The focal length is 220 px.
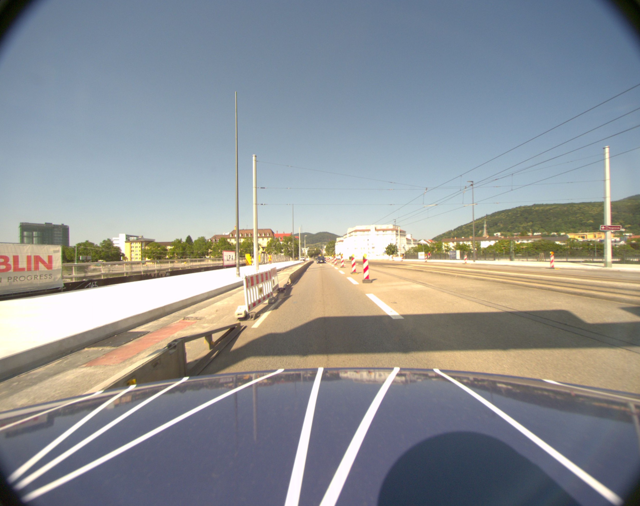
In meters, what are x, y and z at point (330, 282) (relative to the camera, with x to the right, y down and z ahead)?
(0.54, 1.54, 12.94)

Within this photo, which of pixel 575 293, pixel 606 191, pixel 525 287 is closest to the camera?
pixel 575 293

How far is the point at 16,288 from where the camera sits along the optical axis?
25.7 feet

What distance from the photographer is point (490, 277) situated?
1165cm

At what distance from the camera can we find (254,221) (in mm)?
18441

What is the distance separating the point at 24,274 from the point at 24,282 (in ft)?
0.93

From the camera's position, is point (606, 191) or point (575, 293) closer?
point (575, 293)

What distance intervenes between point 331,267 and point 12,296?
21.3 meters

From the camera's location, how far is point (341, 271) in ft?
64.5

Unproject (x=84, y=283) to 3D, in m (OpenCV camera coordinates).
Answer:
(-10.68, 1.25, 10.15)

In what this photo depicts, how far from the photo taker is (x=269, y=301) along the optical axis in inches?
289

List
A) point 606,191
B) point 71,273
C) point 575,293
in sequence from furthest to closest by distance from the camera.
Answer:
1. point 606,191
2. point 71,273
3. point 575,293

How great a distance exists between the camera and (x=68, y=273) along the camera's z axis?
944cm

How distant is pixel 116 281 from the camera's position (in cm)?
1178

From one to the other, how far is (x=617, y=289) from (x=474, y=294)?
4451 mm

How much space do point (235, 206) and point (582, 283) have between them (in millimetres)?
17417

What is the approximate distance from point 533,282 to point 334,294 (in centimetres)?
868

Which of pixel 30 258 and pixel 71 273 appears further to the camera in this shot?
pixel 71 273

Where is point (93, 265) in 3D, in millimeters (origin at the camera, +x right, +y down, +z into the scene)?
(-10726, 484, 10574)

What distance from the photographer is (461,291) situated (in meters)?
8.50

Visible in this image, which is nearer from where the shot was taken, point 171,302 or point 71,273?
point 171,302

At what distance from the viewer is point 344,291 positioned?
980cm

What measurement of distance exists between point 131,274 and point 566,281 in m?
21.3
